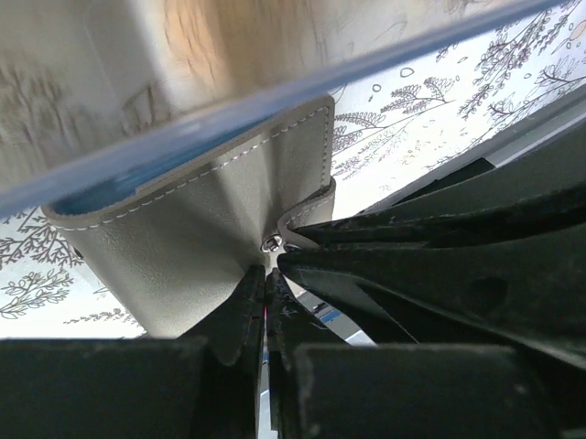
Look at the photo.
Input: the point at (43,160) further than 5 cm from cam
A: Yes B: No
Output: A
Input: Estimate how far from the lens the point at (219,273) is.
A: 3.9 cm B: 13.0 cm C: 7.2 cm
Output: B
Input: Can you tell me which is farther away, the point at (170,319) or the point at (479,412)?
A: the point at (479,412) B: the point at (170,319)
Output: B
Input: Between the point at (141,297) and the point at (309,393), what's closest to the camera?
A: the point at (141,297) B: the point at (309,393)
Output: B
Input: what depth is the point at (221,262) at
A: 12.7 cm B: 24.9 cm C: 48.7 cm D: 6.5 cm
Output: A
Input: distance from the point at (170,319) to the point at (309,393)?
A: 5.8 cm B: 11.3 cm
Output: B
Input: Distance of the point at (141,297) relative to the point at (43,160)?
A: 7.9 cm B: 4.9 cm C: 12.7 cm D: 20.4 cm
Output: B
